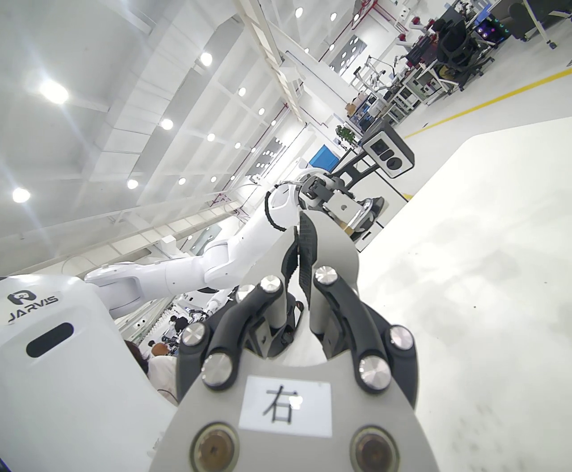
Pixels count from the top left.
- the spot at pixel (468, 393) distance from lens: 0.7 ft
- depth of the spot at pixel (168, 165): 14.2 ft
- depth reading for the spot at pixel (284, 40): 14.5 ft
- the spot at pixel (423, 82) or the spot at pixel (79, 200) farther away: the spot at pixel (423, 82)
- measured depth of the spot at pixel (450, 50): 11.4 ft
- range to the spot at pixel (134, 212): 14.3 ft
